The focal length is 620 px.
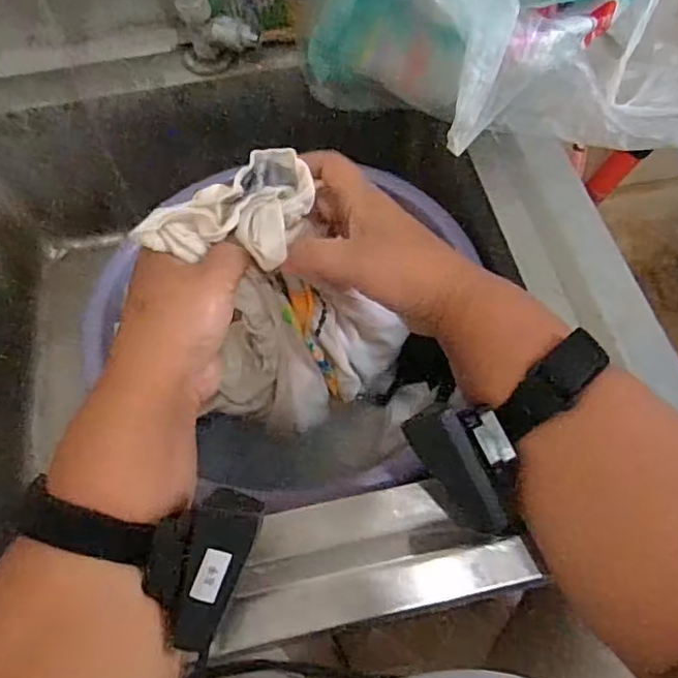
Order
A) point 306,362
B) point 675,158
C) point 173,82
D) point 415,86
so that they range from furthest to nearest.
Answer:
point 675,158 > point 173,82 > point 415,86 > point 306,362

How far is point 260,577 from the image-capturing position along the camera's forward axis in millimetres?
374

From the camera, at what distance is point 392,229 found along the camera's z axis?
345 mm

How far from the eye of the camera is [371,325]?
1.518 ft

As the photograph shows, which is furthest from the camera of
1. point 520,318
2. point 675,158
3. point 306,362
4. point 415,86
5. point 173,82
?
point 675,158

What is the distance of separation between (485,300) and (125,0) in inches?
17.83

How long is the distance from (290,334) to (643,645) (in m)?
0.26

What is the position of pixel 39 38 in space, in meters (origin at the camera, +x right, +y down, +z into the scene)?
(-0.277, -0.278, 0.562)

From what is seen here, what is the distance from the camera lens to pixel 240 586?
37.0 cm

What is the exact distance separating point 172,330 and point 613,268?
0.984 ft

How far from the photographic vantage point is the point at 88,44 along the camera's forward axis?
1.874 feet

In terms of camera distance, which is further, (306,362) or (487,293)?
(306,362)

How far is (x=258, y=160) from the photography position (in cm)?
35.5

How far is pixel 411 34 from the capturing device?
1.611 ft

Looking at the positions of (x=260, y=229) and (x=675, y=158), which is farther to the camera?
(x=675, y=158)

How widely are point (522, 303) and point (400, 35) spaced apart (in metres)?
0.29

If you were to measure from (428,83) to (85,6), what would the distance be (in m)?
0.32

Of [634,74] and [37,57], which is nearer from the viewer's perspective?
[634,74]

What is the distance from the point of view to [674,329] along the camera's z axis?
1.25 meters

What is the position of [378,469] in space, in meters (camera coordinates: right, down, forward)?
(0.029, 0.093, 0.458)

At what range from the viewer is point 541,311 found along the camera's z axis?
32.5cm

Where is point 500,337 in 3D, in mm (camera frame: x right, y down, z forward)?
(85, -1, 326)

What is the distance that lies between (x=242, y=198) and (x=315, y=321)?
11.0cm
